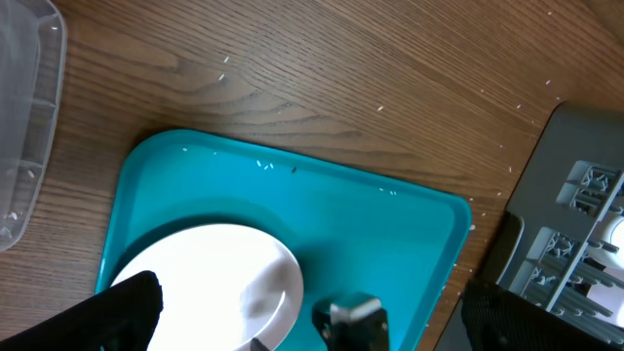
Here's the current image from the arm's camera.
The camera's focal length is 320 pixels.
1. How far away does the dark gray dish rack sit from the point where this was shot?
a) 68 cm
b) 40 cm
b)
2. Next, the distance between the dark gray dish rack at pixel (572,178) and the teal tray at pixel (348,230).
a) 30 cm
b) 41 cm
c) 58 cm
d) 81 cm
a)
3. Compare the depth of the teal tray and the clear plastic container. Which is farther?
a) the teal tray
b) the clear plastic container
a)
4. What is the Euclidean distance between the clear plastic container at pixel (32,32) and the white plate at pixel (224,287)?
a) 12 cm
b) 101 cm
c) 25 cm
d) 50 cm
c)
